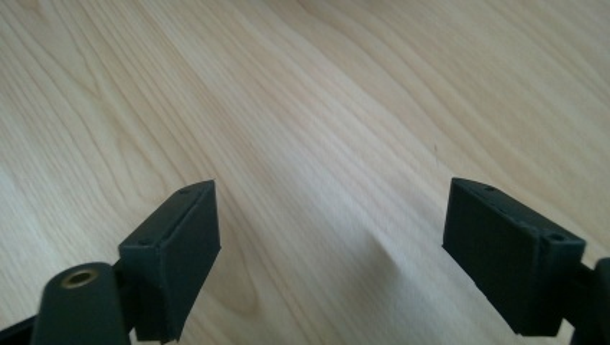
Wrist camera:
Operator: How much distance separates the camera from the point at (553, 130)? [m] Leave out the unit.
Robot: 0.161
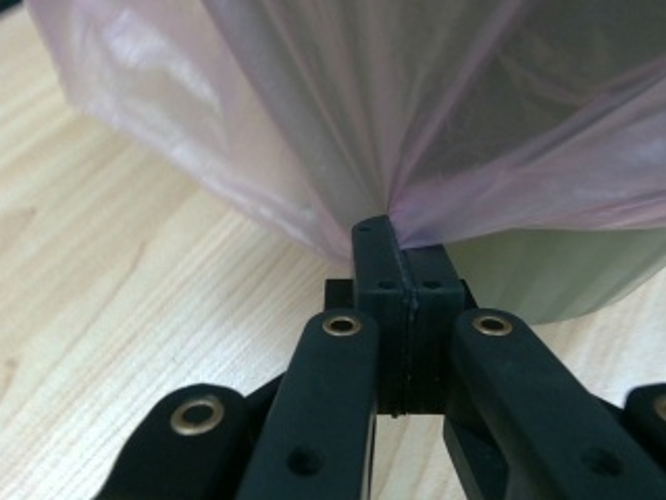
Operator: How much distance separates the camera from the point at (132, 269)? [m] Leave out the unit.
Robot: 0.193
